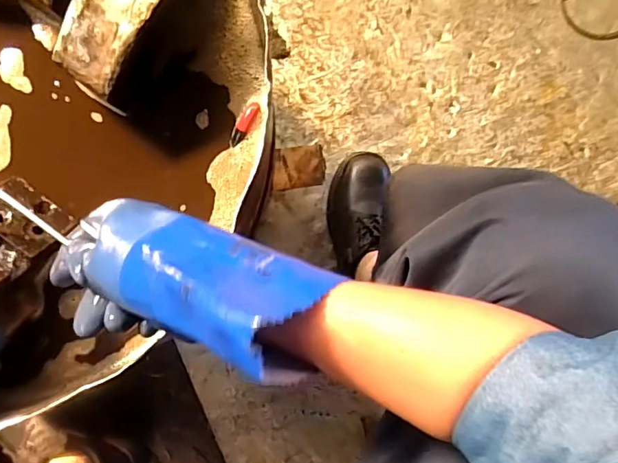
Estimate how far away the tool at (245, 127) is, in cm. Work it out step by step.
Edges: (256, 102), (233, 147)
True span across the line of sight ≈ 4.6 cm
Span in the image = √((256 − 233)² + (147 − 102)²) = 51 px
Focal length ≈ 500 px
Distance from the camera = focal length × true span / span in the image = 500 × 4.6 / 51 = 45.1 cm
